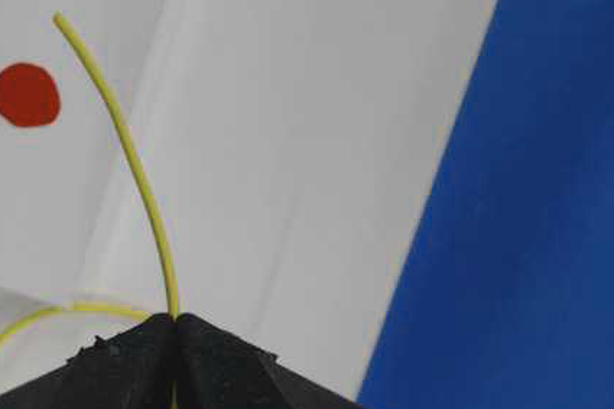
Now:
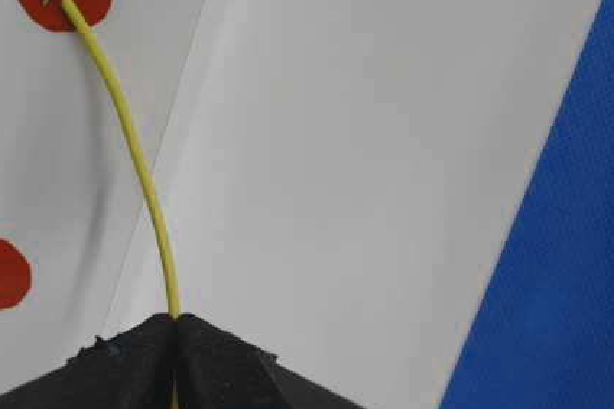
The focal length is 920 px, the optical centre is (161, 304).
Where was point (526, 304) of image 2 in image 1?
out of view
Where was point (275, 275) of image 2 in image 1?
out of view
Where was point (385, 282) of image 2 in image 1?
out of view
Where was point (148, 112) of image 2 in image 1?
out of view
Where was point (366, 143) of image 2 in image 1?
out of view
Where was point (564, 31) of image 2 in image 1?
out of view
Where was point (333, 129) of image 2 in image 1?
out of view
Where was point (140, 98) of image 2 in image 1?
out of view
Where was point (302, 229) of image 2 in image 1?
out of view
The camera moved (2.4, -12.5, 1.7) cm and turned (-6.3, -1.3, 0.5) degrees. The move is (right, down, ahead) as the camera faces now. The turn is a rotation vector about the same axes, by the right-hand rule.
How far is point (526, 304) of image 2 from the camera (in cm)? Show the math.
Match in image 1: out of view, so can't triangulate
Depth by eye: about 22.7 cm
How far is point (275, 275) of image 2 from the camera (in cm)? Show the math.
Match in image 1: out of view, so can't triangulate
Depth by eye: about 21.1 cm
